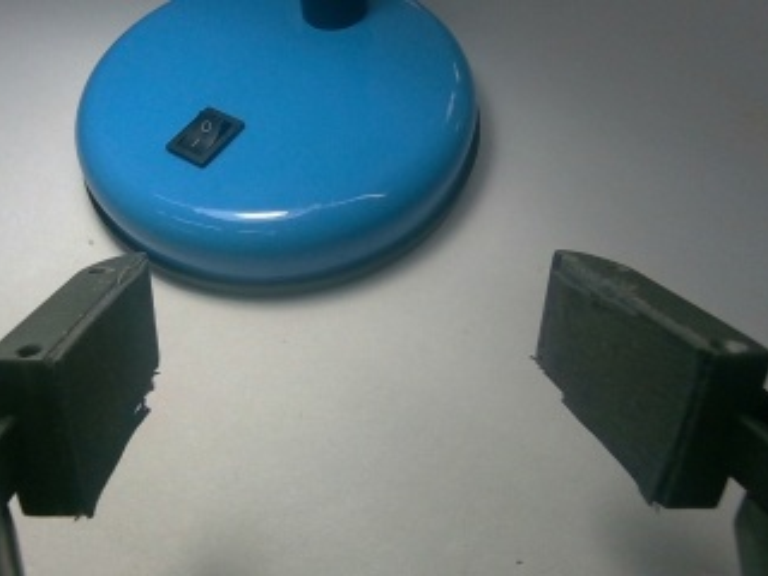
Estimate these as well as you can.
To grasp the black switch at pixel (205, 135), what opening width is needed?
2.0 cm
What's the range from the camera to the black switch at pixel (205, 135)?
16.2 cm
